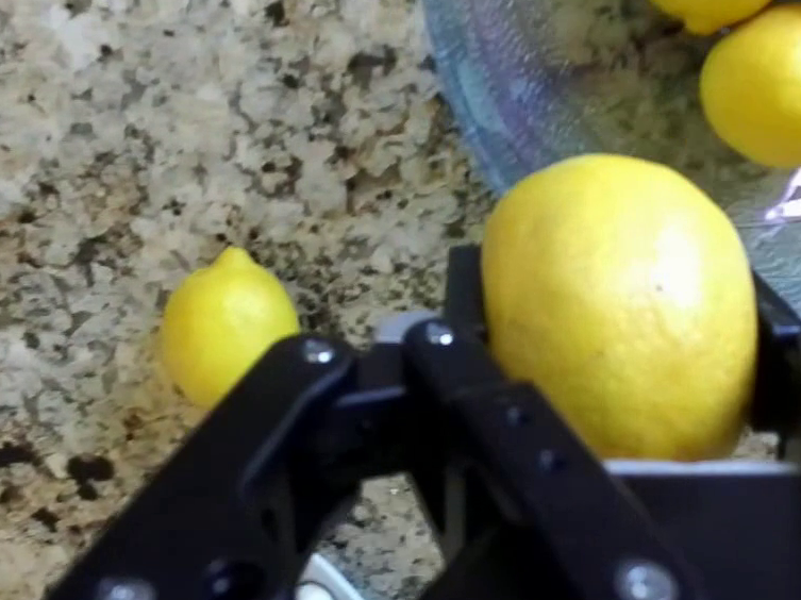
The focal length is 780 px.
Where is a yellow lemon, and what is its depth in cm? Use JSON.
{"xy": [619, 306], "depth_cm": 12.6}
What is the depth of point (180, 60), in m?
0.328
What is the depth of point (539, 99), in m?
0.288
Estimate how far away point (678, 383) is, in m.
0.125
